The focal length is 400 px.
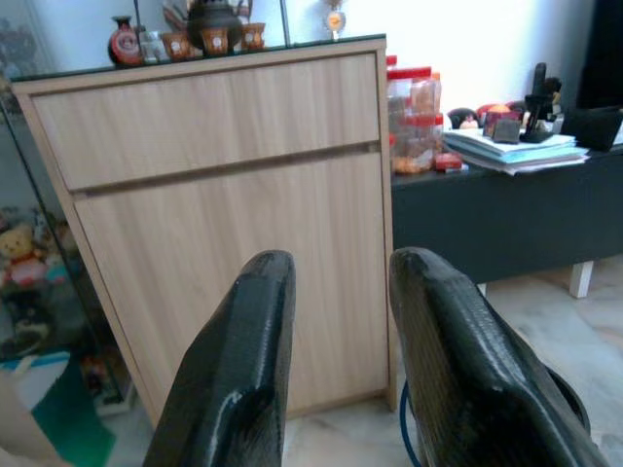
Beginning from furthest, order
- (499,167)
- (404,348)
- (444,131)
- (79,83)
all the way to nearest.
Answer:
(444,131) > (499,167) > (79,83) > (404,348)

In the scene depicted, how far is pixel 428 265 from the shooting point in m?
0.083

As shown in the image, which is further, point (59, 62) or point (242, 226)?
point (59, 62)

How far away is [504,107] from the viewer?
1300mm

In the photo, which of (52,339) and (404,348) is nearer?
(404,348)

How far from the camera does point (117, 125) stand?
0.637m

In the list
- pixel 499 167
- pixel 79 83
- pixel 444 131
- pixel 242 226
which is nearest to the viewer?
pixel 79 83

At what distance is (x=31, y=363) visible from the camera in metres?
0.912

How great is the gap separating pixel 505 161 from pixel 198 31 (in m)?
0.745

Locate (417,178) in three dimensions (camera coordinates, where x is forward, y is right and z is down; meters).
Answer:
(1.001, 0.259, -0.146)

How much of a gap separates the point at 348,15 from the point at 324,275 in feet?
2.710

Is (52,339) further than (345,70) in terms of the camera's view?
Yes

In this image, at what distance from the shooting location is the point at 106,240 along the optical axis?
710mm

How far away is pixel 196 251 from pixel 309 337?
320 mm

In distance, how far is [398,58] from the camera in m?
1.257

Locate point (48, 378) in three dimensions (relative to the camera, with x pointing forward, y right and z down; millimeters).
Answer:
(862, -581, 310)

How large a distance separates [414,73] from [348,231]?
0.456 metres

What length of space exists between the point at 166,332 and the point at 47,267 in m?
0.397

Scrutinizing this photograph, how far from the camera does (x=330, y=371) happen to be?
94.1cm

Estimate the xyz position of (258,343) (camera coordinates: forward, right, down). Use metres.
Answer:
(0.063, -0.009, 0.017)

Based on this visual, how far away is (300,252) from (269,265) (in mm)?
718

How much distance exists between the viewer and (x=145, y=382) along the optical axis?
2.779 ft

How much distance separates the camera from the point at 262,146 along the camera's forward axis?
0.701m
